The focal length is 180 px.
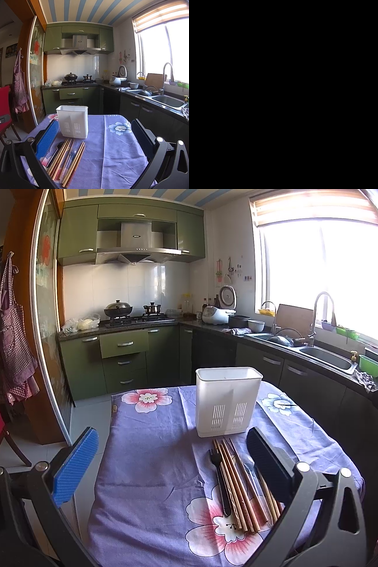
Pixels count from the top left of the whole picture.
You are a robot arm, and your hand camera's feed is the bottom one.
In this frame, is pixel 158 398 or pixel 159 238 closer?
pixel 158 398

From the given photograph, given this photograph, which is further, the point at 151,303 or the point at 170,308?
the point at 170,308

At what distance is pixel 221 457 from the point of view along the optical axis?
355 mm

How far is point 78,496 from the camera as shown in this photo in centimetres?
77.8

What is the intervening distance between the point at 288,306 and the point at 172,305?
1.589m

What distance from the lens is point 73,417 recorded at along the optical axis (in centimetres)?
150.8

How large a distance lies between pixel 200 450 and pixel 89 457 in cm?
32.6

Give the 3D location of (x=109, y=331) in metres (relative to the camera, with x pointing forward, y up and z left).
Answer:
(1.536, 0.447, 0.739)

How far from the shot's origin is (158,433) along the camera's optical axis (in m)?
0.429

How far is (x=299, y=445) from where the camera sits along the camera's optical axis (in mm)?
376

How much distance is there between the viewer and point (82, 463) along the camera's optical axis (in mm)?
78

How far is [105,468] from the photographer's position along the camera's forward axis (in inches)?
12.13

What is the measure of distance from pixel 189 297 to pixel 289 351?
185.5cm

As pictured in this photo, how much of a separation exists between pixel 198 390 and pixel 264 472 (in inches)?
12.01

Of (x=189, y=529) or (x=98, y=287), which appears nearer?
(x=189, y=529)

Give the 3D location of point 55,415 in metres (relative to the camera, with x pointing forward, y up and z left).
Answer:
(1.035, -0.283, 0.987)

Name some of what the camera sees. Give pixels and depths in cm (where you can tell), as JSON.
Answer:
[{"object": "black fork", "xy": [220, 477], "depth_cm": 31.1}, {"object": "purple flowered cloth", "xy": [150, 465], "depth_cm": 33.3}, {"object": "apron", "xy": [13, 340]}, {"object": "double sink", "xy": [327, 357]}, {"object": "white slotted utensil holder", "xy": [227, 401], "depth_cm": 37.8}]

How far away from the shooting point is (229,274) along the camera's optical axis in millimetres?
1771
